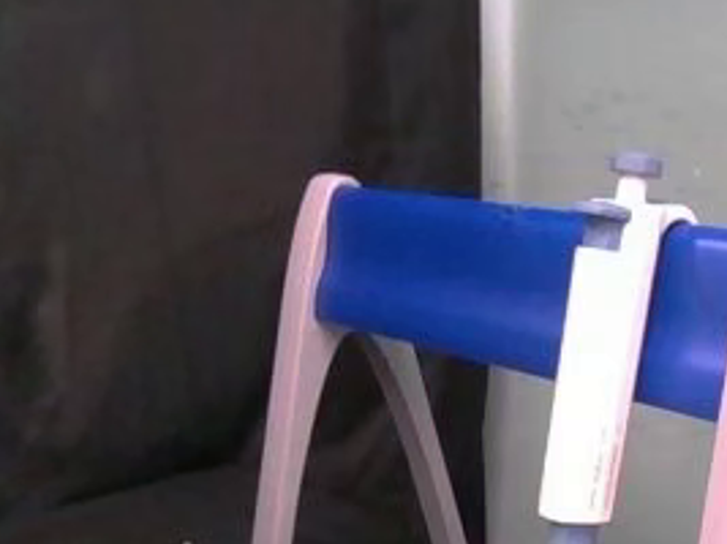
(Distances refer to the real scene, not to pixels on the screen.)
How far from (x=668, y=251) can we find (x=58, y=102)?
1.849 ft

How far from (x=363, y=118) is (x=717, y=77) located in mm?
303

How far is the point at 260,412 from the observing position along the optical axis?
968 millimetres

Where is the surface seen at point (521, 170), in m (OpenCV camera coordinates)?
(0.155, -0.099, 1.056)

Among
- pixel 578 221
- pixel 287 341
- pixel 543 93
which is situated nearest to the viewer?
pixel 578 221

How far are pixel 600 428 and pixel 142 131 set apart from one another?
1.876 ft

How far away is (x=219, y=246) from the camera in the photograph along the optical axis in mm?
921

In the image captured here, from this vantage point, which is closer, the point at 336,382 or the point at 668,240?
the point at 668,240

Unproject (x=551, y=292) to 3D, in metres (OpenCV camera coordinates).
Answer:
(0.078, 0.008, 0.443)

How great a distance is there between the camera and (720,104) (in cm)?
85.2

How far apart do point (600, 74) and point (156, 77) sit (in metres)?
0.369

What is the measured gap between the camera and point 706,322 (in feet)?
1.238

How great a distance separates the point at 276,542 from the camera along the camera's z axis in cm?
58.2

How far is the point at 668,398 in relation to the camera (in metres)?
0.386

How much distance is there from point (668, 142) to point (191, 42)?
1.275 ft

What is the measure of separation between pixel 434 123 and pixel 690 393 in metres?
0.648

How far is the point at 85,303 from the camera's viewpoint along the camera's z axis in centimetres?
87.5

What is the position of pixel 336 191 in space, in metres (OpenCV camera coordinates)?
(-0.012, -0.040, 0.573)

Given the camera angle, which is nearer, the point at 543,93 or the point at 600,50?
the point at 600,50

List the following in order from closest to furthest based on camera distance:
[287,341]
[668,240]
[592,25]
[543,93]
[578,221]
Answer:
[668,240], [578,221], [287,341], [592,25], [543,93]

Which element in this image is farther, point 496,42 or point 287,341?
point 496,42

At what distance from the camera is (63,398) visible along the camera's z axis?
0.879m

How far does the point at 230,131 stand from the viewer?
2.976 ft
